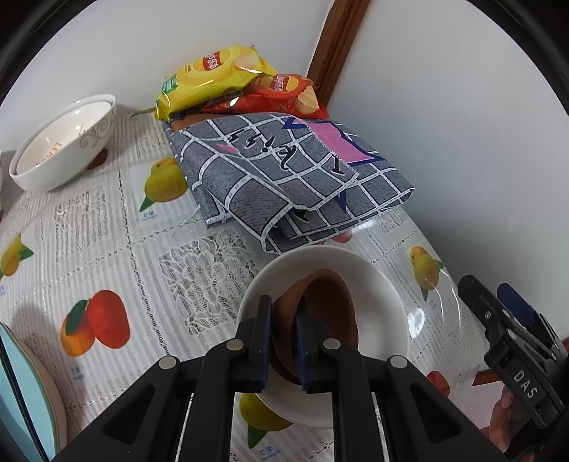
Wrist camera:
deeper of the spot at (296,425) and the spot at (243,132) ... The spot at (243,132)
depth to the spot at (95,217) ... 17.0 cm
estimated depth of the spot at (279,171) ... 22.0 cm
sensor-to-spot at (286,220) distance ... 19.5 cm
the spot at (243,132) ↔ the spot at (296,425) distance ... 29.5 cm
